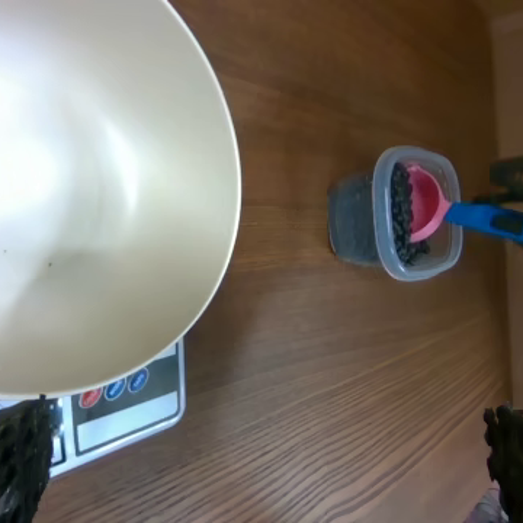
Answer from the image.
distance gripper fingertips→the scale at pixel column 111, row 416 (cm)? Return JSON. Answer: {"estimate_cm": 19.9}
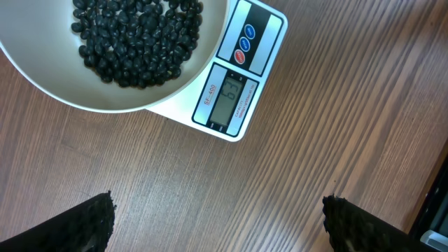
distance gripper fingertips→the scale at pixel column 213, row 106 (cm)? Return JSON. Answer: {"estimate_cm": 16.5}
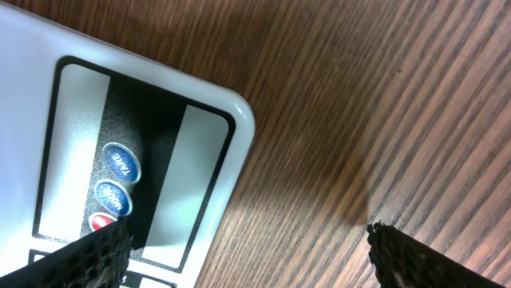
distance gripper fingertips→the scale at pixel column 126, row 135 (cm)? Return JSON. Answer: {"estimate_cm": 5.6}
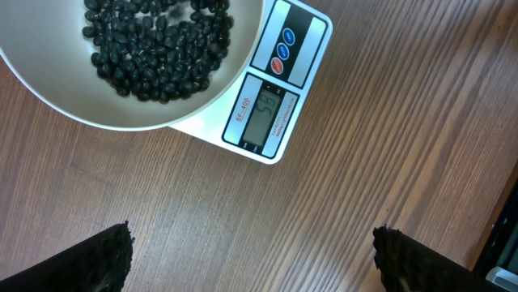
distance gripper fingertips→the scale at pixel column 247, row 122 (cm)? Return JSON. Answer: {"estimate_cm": 16.5}
